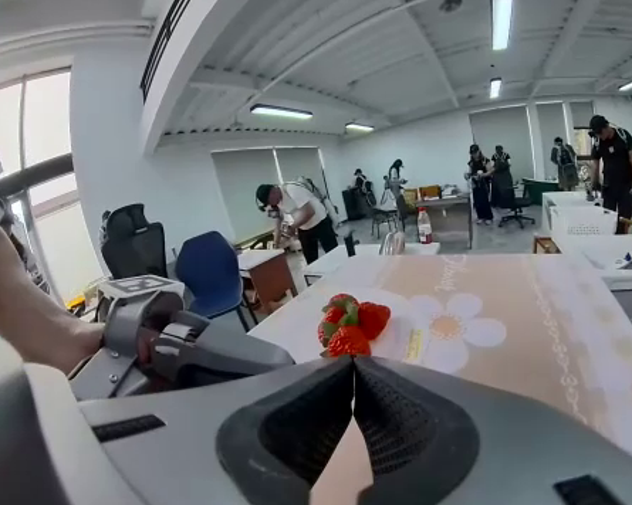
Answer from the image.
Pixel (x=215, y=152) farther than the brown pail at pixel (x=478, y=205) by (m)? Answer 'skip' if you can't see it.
skip
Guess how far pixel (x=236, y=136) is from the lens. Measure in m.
4.04
